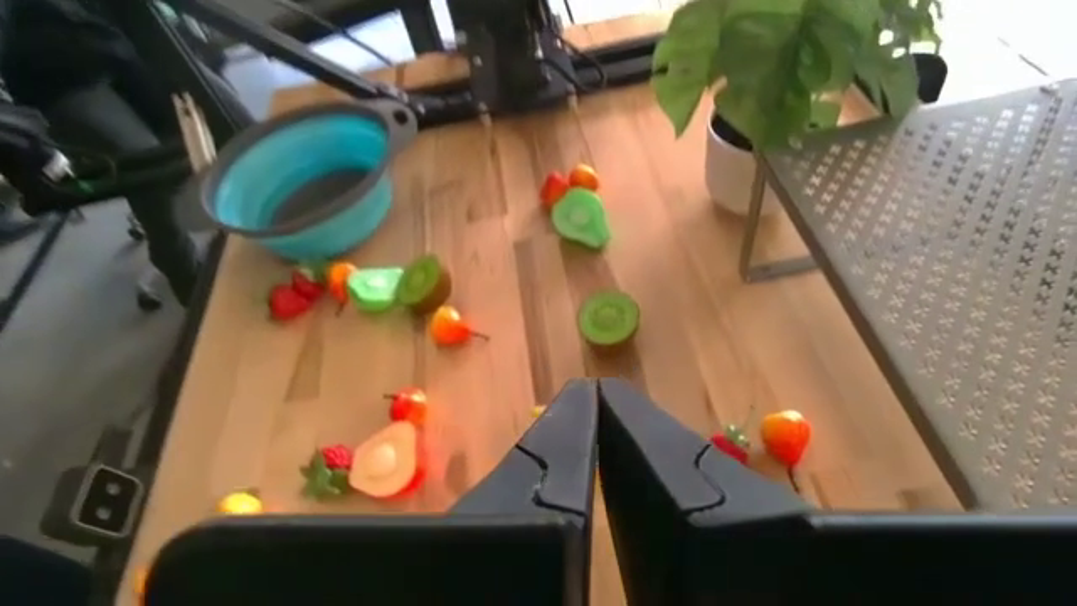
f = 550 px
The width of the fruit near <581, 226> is 5.2 centimeters.
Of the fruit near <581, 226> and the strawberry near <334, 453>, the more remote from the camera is the fruit.
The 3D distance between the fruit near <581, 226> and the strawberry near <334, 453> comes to 28.5 centimeters.
